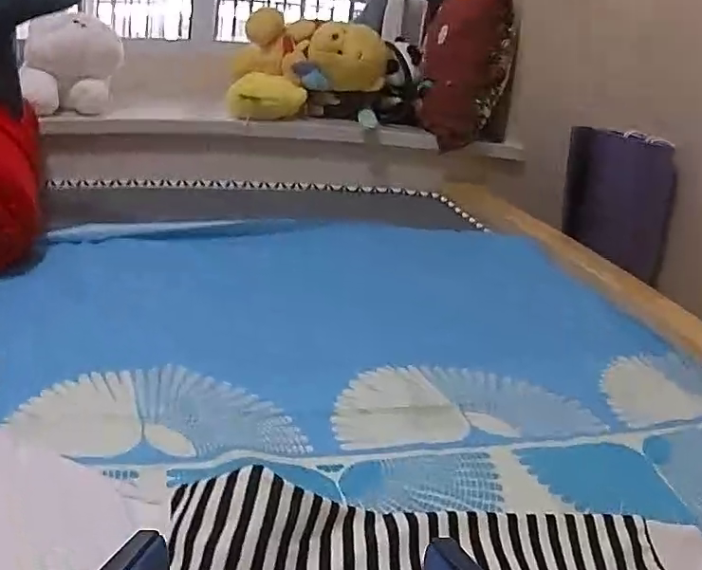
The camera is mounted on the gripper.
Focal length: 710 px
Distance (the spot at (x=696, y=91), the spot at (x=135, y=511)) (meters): 1.31
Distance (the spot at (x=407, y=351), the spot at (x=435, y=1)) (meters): 1.43
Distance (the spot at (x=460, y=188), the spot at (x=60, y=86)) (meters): 0.89
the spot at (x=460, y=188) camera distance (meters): 1.55
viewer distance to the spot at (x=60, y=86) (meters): 1.36
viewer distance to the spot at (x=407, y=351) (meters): 0.80
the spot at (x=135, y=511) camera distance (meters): 0.48
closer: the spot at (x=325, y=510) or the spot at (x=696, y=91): spot at (x=325, y=510)
